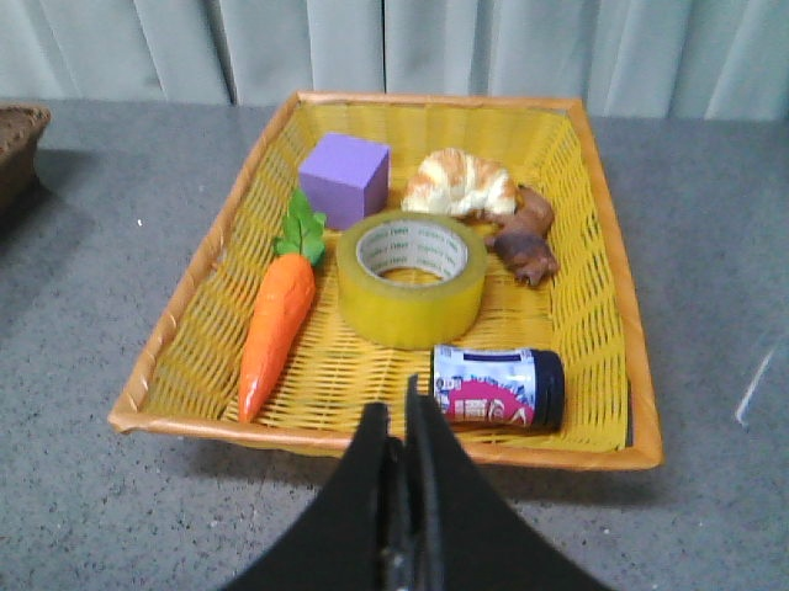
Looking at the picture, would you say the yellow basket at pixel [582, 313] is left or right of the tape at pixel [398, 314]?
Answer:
right
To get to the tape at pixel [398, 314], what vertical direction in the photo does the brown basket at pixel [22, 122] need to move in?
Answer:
down
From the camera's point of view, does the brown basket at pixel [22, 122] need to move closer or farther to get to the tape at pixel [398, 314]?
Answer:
closer
